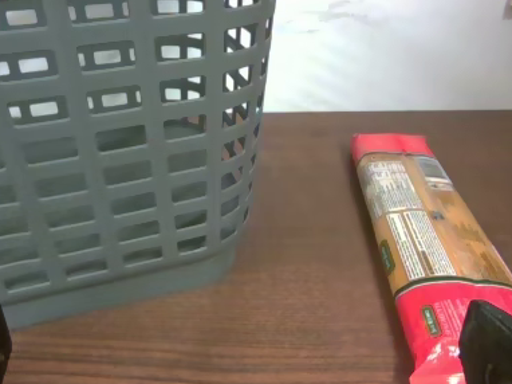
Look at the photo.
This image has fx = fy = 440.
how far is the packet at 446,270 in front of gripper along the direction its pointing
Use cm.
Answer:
17.3 cm
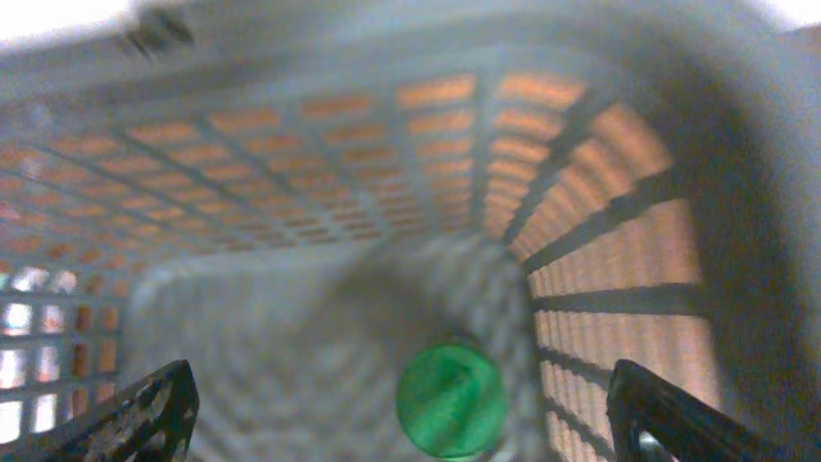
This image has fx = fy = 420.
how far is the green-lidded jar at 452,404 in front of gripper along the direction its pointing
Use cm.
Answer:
11.0 cm
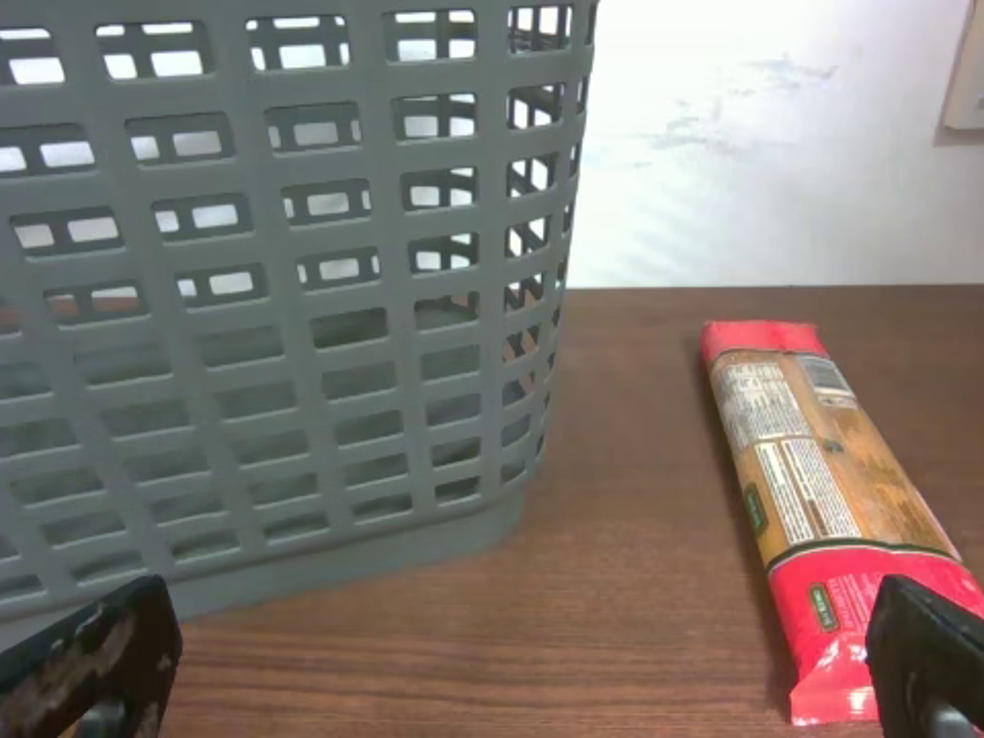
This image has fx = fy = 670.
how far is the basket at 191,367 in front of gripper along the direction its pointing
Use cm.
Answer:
12.7 cm
